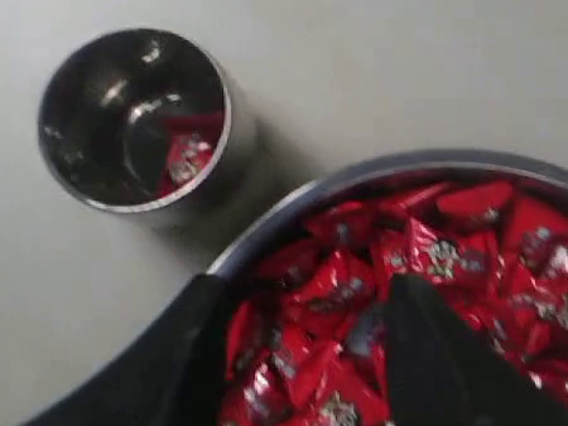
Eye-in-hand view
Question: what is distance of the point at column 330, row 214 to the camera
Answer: 9.7 in

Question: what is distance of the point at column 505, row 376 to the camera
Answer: 3.3 in

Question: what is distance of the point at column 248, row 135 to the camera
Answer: 9.6 in

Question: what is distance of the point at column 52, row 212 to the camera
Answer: 11.3 in

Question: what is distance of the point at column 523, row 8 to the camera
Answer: 11.0 in

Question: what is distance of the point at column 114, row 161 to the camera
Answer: 10.3 in

